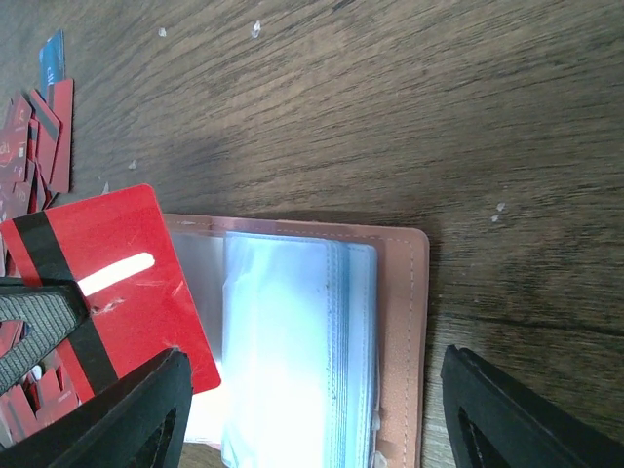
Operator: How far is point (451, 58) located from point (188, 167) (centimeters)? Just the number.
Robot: 13.0
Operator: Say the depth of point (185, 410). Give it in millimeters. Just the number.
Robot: 92
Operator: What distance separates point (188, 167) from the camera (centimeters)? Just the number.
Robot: 18.8
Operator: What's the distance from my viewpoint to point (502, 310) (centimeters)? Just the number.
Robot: 9.9
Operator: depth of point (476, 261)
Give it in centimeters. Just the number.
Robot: 10.3
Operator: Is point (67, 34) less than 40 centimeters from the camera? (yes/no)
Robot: Yes.
